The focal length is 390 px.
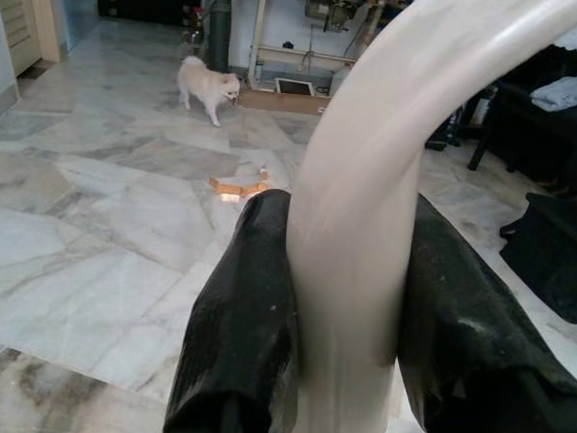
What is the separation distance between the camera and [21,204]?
1.15 meters

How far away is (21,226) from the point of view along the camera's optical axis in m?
1.07

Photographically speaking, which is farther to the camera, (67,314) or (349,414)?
(67,314)

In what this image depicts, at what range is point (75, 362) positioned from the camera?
2.591 ft

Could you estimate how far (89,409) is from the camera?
0.73 meters

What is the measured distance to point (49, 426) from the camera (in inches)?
27.22

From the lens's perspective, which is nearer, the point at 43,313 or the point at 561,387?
the point at 561,387

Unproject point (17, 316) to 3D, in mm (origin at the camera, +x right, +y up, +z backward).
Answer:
(-591, -218, -847)

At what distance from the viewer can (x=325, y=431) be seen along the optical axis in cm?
7.9

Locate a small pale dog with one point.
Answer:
[208, 84]

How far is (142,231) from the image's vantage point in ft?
3.76

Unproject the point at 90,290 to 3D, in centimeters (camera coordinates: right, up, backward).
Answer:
(-47.9, -17.7, -93.7)

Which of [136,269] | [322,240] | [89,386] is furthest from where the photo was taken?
[136,269]

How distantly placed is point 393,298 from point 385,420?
0.04 metres

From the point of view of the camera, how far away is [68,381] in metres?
0.76

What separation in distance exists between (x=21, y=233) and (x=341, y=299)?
1.23m

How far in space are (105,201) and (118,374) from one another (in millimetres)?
629

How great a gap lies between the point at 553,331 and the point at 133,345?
1.11m
